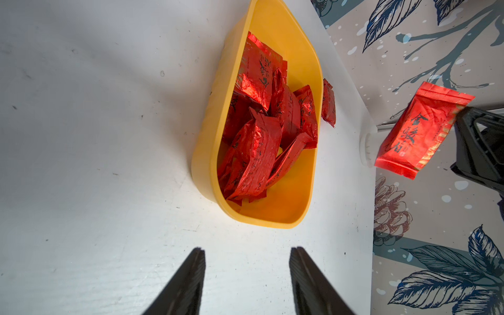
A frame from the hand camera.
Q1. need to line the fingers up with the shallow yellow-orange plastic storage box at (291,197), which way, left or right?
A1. Right

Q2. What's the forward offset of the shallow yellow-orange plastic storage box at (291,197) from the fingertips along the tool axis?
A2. 5.5 inches

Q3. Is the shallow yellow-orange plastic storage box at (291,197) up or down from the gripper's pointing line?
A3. Down

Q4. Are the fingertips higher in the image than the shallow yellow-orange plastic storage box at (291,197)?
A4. No

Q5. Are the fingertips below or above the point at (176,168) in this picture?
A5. Below

